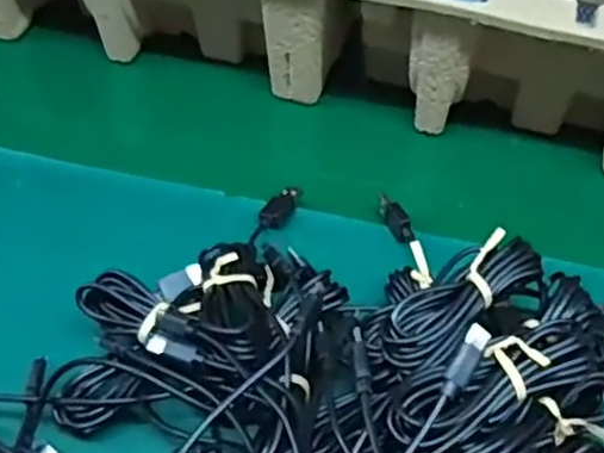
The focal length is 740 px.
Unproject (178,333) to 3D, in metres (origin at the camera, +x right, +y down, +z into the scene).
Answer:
(-0.054, 0.046, 0.330)

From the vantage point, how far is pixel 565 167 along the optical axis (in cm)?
47.1

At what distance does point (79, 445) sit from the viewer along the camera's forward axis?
13.57 inches

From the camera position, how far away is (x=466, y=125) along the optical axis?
0.488 metres

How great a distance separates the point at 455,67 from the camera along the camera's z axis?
1.431ft

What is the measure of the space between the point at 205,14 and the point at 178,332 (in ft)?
0.845

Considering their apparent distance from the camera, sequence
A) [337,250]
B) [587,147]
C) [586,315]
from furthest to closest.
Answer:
1. [587,147]
2. [337,250]
3. [586,315]

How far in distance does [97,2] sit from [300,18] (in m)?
0.145

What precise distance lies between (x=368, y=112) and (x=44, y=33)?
251 millimetres

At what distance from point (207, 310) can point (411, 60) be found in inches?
8.21

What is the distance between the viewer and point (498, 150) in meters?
0.481

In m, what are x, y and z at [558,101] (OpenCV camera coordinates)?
(0.166, -0.081, 0.464)

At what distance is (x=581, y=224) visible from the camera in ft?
1.540

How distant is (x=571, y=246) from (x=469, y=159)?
0.087 metres

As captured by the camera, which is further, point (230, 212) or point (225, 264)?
point (230, 212)

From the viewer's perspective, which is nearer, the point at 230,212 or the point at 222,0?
the point at 230,212

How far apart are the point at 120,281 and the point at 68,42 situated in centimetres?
26.4

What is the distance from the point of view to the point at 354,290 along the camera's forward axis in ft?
1.333

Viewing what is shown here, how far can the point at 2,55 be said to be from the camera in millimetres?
564

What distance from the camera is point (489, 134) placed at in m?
0.484

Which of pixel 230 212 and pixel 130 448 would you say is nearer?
pixel 130 448

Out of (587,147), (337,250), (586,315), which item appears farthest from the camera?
(587,147)

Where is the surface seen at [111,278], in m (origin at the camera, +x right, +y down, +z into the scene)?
(-0.090, 0.024, 0.360)
